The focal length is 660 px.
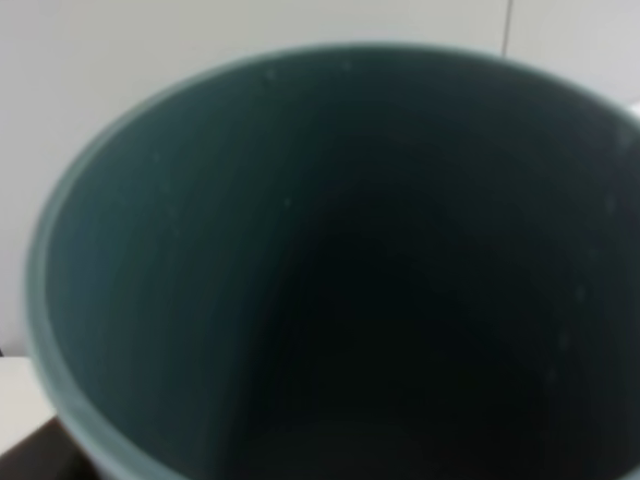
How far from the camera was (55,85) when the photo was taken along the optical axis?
320mm

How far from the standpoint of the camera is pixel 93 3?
30.7 centimetres

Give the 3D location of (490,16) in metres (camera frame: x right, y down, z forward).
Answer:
(0.113, -0.148, 0.442)

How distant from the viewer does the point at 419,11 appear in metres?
0.41

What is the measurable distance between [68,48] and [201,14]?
0.07m

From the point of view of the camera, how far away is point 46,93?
32.0cm

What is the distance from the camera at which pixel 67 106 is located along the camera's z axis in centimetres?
32.9

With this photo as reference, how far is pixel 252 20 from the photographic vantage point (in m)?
0.35

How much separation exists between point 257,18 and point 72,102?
0.10 m

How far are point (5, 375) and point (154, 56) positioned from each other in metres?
0.20

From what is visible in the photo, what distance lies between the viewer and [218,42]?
0.35 m

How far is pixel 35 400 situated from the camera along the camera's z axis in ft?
1.18

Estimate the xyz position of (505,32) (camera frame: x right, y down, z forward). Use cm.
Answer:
(12.7, -14.2, 45.6)

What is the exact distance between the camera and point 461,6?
16.67 inches

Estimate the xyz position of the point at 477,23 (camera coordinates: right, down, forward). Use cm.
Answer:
(10.4, -14.3, 43.9)
